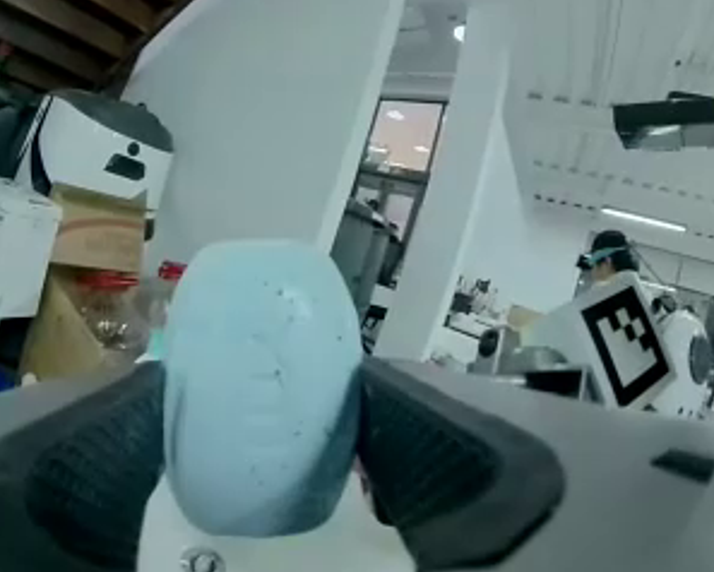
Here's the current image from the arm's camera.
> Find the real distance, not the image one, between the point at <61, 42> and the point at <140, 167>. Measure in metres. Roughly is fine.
roughly 1.26 metres
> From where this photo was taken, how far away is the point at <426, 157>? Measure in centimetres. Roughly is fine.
It's about 642 centimetres away.
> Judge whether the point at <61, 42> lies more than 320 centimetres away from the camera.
no
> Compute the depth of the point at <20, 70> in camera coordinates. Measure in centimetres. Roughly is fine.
It's roughly 125 centimetres from the lens.
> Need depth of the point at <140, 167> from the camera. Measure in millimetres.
Close to 1129 millimetres.
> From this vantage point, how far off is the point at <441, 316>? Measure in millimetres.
1816 millimetres, roughly.
